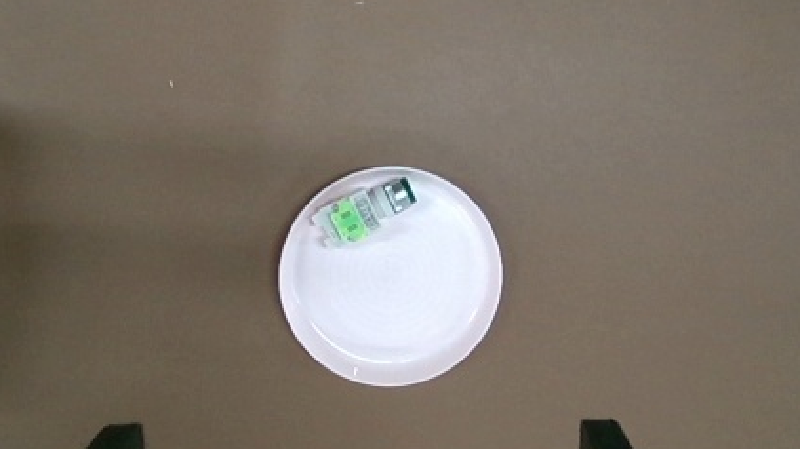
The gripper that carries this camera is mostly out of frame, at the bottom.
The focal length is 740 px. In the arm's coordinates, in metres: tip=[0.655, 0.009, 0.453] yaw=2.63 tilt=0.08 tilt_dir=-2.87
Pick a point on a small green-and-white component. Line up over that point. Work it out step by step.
Small green-and-white component: pixel (364, 212)
Where the gripper would land: (363, 211)
Gap right in the picture ≈ 0.000 m
Gap up in the picture ≈ -0.001 m
Picture right, in the arm's axes = (cos(yaw), sin(yaw)) = (cos(2.63), sin(2.63)) = (-0.872, 0.490)
Picture up, in the arm's axes = (-sin(yaw), cos(yaw)) = (-0.490, -0.872)
Move = gap right × picture right + gap up × picture up = 0.000 × (-0.872, 0.490) + (-0.001) × (-0.490, -0.872) = (0.000, 0.001) m
Target = tip + move = (0.655, 0.009) + (0.000, 0.001) = (0.655, 0.010) m
Length of the move = √(0.000² + 0.001²) = 0.001 m
Lined up before the move (within 0.02 m)? 0.001 < 0.02, so yes
